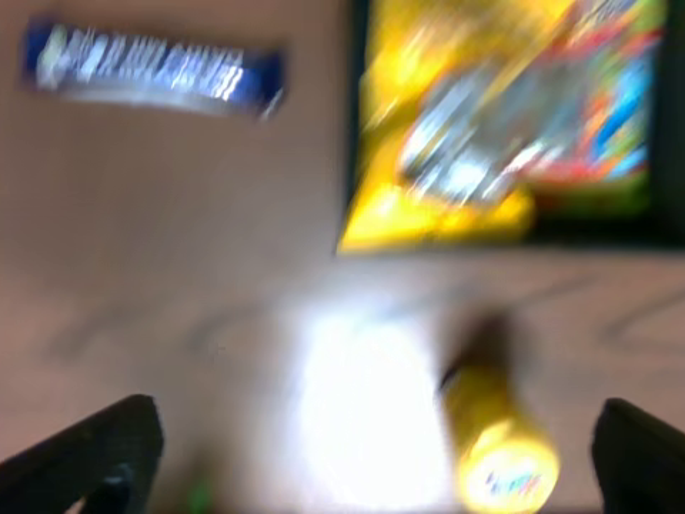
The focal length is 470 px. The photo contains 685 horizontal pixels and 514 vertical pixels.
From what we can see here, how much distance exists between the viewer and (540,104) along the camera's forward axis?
263 mm

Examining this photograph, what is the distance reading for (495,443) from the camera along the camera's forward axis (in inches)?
9.90

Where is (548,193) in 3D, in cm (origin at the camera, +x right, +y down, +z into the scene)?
(12.9, -4.0, 28.1)

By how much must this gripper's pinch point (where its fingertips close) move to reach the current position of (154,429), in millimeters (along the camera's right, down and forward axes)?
(-44, 2, 3)

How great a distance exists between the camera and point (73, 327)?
340 millimetres

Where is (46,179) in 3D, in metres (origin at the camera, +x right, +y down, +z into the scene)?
(-0.194, -0.051, 0.315)

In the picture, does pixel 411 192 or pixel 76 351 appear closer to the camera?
pixel 411 192

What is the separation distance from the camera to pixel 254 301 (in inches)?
13.01

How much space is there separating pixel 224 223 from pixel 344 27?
147mm

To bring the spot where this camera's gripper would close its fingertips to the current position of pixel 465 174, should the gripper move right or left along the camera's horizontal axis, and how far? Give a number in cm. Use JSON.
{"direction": "right", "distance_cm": 5.8}

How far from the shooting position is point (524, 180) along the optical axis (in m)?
0.276

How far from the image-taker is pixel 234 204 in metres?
0.315

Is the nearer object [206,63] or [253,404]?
[206,63]

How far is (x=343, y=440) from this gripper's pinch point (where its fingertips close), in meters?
0.280

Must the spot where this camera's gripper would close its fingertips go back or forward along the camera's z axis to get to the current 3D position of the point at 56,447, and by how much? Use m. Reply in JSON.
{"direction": "back", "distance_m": 0.023}

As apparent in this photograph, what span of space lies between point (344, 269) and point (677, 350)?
0.256m

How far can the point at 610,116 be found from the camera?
0.860 ft

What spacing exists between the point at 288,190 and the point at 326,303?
3.24 inches

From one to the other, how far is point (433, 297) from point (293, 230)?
108 mm

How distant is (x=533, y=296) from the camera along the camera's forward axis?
32.2 cm

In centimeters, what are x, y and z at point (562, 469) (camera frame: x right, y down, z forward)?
(17.5, 16.8, 35.4)

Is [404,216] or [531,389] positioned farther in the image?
[531,389]

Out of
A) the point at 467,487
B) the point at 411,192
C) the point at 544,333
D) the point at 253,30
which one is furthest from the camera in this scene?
the point at 544,333

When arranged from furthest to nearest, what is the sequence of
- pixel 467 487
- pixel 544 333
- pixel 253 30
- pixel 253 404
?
pixel 253 404 → pixel 544 333 → pixel 253 30 → pixel 467 487

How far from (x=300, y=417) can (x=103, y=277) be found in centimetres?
17.2

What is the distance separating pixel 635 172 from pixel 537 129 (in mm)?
70

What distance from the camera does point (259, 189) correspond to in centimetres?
31.2
